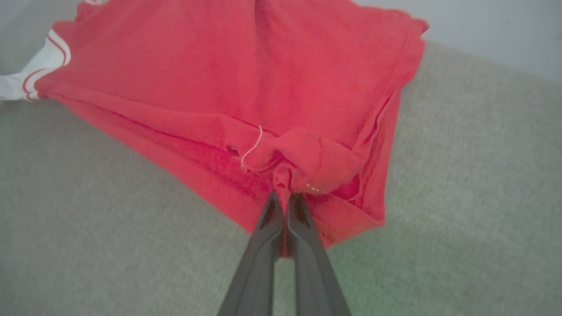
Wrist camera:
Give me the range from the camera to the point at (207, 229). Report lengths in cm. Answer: approximately 16 cm
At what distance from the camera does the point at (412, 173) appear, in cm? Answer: approximately 16 cm
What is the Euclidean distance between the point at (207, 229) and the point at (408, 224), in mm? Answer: approximately 145 mm
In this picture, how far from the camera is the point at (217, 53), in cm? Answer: approximately 20 cm
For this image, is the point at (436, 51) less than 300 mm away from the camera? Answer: yes
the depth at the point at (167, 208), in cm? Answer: approximately 17 cm
